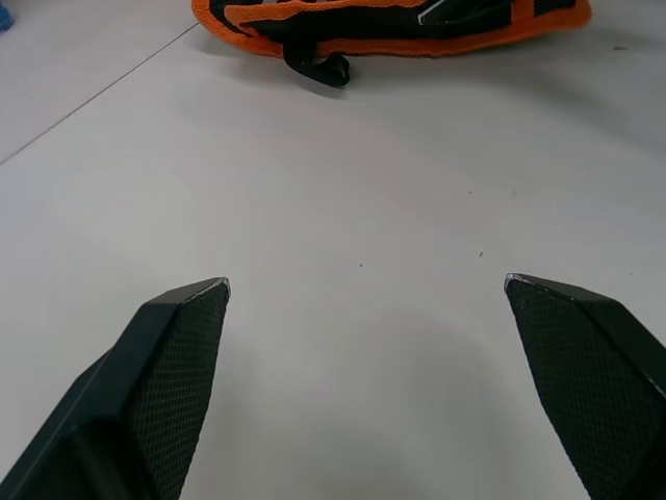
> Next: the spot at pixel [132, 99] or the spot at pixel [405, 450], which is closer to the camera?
the spot at pixel [405, 450]
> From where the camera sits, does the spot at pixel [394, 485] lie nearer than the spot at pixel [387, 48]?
yep
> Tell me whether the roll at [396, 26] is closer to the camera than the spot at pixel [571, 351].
nope
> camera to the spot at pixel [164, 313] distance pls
7.1cm
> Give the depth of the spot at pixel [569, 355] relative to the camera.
7.5cm
